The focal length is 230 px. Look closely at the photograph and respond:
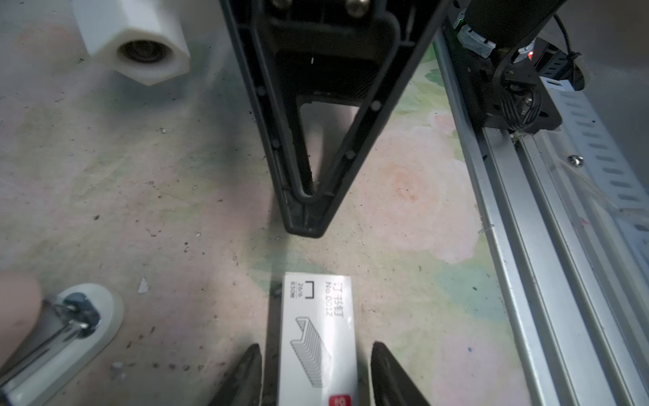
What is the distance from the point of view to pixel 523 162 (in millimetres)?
171

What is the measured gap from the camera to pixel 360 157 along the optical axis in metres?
0.076

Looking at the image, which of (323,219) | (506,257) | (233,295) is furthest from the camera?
(506,257)

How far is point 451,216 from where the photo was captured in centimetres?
14.2

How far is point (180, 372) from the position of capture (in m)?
0.095

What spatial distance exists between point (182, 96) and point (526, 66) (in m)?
0.276

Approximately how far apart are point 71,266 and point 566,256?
271mm

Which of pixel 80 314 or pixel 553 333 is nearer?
pixel 80 314

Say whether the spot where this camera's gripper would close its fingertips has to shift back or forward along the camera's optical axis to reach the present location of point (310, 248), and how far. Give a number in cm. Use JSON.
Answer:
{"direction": "forward", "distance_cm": 2.9}

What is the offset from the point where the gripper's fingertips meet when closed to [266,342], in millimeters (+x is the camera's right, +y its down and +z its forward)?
(-21, 0, 8)

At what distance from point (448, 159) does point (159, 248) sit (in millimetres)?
188

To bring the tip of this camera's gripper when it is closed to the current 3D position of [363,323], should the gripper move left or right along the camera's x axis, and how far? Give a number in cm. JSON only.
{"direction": "right", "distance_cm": 2.4}

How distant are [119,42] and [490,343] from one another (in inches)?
8.11

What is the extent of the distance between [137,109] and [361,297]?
17.7 centimetres

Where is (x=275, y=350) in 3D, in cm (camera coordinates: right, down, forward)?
(-1.8, 5.4, 10.2)

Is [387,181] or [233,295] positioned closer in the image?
[233,295]

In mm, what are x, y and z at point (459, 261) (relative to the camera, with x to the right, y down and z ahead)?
(83, 22, 130)

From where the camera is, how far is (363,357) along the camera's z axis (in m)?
0.104

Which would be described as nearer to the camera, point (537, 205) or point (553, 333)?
point (553, 333)

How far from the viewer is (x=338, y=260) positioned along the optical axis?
12.2 cm

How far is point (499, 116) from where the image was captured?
17.2 cm

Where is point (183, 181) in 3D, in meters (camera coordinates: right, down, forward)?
(-0.076, -0.021, 0.130)

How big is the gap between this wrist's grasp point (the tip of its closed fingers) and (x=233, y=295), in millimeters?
45

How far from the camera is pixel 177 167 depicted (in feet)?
0.438

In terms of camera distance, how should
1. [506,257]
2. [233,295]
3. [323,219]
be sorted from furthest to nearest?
[506,257] → [233,295] → [323,219]

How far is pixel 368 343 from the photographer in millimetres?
107

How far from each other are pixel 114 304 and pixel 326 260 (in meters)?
0.095
